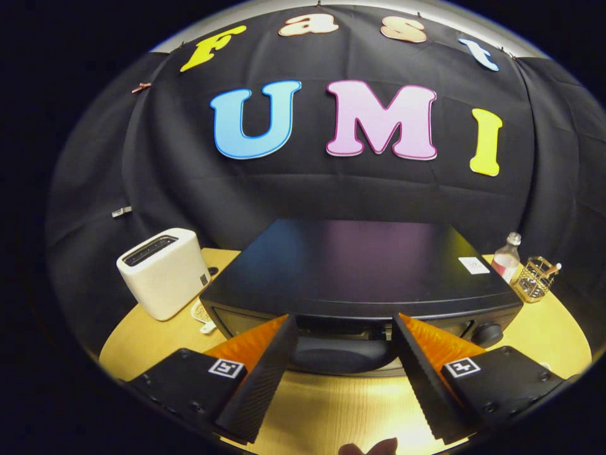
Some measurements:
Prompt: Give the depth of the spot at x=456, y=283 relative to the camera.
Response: 152 millimeters.

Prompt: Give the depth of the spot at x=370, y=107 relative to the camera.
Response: 516 millimeters.

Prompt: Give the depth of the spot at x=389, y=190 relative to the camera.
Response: 609 millimeters.

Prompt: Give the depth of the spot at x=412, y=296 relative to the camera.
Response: 150 millimeters.

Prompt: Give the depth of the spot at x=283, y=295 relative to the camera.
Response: 172 millimeters.

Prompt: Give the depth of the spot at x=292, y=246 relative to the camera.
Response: 262 millimeters.

